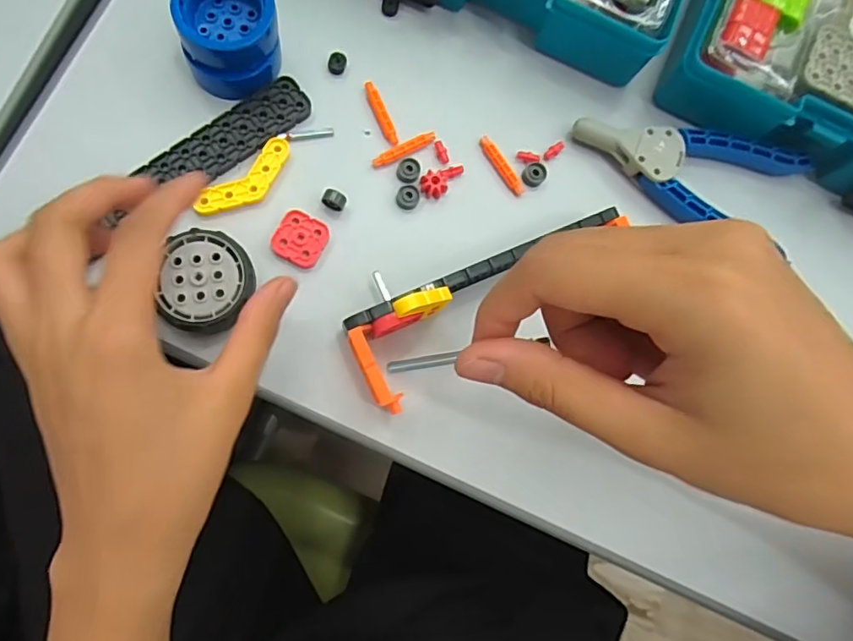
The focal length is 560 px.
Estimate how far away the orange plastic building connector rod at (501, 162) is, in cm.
30.6
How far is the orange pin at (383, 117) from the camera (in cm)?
30.7
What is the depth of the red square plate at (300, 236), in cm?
29.1
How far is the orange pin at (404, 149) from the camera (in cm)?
30.4
